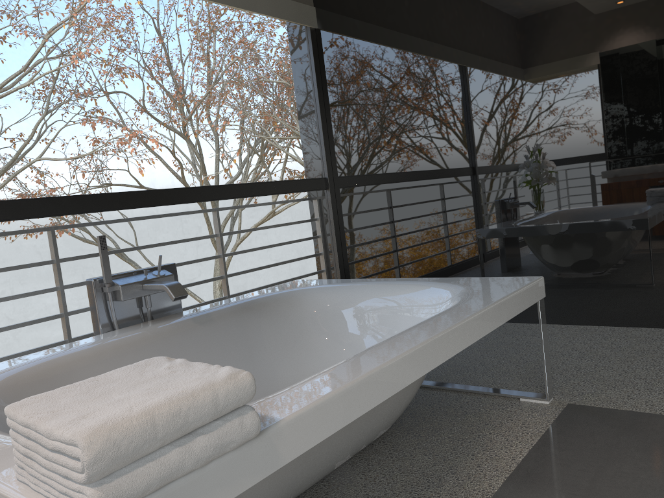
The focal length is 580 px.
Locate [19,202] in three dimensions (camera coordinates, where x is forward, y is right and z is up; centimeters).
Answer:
(258, -140, 18)

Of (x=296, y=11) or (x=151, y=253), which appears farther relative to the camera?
(x=151, y=253)

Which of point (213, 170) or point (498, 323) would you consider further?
point (213, 170)

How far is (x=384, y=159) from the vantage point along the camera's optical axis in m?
4.06

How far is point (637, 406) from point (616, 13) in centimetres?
208

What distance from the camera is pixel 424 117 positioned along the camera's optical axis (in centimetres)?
382

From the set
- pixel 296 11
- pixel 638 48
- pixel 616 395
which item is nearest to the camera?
pixel 616 395

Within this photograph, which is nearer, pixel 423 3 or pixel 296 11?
pixel 423 3

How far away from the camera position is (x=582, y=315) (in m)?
3.37

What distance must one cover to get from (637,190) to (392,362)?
7.70 ft

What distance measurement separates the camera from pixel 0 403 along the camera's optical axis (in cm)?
167

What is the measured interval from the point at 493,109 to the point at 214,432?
3068 millimetres

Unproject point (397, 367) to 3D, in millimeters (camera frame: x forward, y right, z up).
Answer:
(1422, 163, -307)

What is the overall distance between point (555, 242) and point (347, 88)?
1.82m

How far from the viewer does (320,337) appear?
8.74 feet

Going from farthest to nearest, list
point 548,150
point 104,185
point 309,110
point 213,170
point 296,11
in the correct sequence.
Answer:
point 104,185
point 309,110
point 213,170
point 296,11
point 548,150

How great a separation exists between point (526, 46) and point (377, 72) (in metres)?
1.04

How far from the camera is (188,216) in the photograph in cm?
478

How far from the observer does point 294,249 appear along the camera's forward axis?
5.90 meters

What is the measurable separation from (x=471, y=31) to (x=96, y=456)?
11.2 feet

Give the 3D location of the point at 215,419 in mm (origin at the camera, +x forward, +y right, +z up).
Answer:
(976, -198, -299)

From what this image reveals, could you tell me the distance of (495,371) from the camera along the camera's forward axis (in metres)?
2.75

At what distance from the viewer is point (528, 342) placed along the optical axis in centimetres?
317
